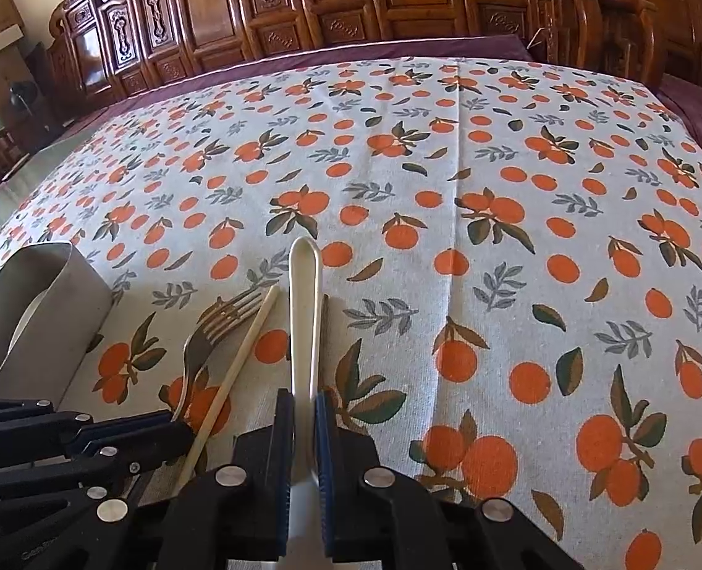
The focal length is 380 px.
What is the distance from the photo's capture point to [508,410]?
153 millimetres

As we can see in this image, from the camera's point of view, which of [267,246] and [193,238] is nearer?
[267,246]

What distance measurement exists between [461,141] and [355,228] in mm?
138

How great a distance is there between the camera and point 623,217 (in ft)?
0.712

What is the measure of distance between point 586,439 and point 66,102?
225.5cm

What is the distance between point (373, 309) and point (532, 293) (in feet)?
0.291

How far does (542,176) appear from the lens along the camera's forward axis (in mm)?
256

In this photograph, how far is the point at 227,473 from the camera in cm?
7.3

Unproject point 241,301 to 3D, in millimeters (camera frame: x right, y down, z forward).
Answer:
(-66, 10, 222)

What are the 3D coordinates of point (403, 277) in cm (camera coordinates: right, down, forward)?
(2.9, -0.4, 21.4)

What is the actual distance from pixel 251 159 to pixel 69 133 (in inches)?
59.60

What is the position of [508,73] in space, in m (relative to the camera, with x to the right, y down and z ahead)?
(0.210, -0.271, 0.405)

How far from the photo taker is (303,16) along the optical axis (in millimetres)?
987

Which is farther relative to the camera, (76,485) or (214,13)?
(214,13)

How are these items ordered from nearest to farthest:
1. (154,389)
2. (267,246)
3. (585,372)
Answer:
(585,372) → (154,389) → (267,246)

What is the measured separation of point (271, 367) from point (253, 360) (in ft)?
0.039

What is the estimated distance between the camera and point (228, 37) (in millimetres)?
1081

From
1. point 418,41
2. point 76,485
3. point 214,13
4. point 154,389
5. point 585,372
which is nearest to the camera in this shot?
point 76,485

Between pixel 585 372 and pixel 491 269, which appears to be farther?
pixel 491 269

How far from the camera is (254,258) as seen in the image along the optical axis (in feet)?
0.807

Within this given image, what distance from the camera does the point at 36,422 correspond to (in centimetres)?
11.4

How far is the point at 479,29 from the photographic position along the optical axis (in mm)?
878

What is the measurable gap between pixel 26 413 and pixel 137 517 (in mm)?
125
